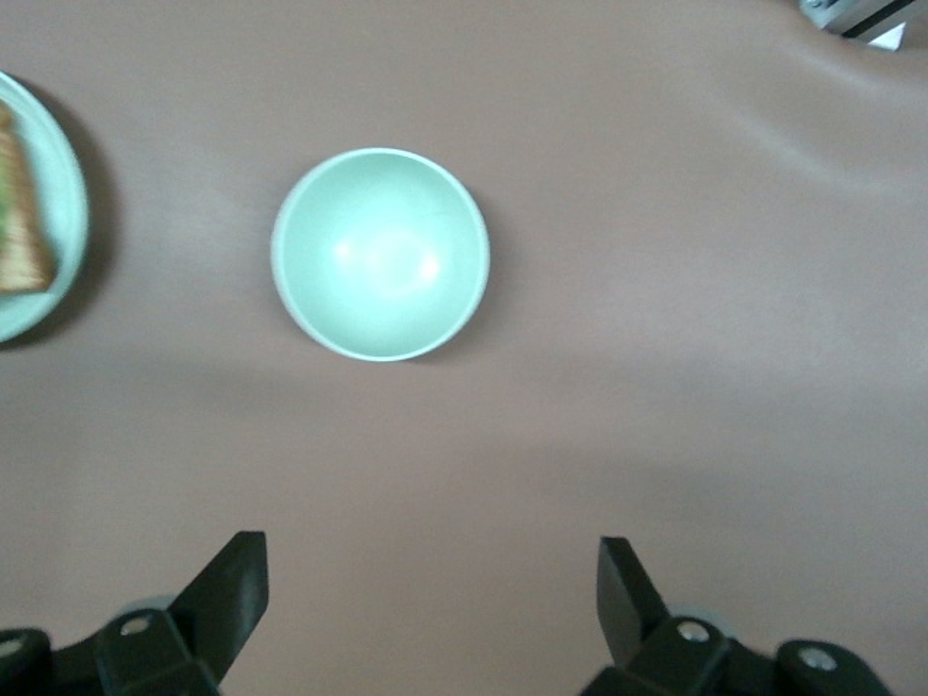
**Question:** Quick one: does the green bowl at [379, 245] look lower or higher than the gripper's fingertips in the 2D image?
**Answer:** The green bowl at [379, 245] is higher in the 2D image.

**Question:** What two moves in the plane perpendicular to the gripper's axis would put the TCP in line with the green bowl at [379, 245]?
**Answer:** Move 5 cm to the left and 12 cm up.

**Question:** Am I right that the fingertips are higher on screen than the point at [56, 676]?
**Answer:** Yes.

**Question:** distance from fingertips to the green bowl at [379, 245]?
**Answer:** Something like 28 cm.

